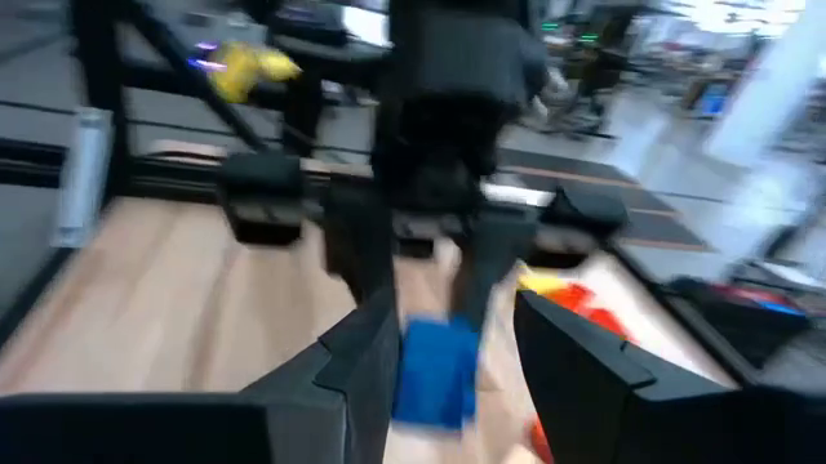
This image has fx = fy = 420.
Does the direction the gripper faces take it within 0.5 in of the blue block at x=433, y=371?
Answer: no
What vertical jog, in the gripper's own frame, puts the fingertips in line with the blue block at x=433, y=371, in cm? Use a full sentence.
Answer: The gripper's vertical error to the blue block at x=433, y=371, expressed in its own frame, is 2.6 cm down.
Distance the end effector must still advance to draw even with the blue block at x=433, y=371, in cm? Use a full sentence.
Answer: In the gripper's forward direction, the gap from the tips to the blue block at x=433, y=371 measures 0.5 cm.
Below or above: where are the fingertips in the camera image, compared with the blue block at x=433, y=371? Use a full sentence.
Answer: In the camera image, the fingertips are above the blue block at x=433, y=371.
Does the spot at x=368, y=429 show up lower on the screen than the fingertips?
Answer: Yes.
